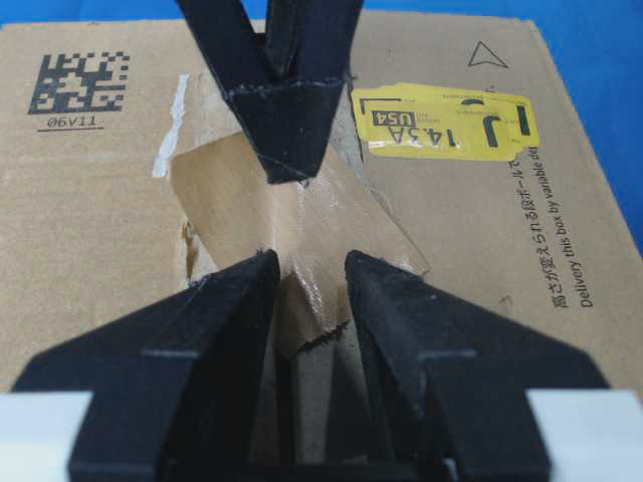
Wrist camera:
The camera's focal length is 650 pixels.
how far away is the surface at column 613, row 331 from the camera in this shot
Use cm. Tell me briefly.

The surface at column 613, row 331 appears at a camera distance of 17.2 cm.

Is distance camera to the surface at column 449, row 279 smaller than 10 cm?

No.

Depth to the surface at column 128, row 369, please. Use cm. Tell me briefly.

The camera is separated from the surface at column 128, row 369 by 7.8 cm.

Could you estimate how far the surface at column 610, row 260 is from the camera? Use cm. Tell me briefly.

The estimated depth of the surface at column 610, row 260 from the camera is 18.6 cm.

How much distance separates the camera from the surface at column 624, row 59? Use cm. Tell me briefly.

The range from the camera to the surface at column 624, row 59 is 40.8 cm.

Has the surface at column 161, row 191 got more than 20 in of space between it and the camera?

No.

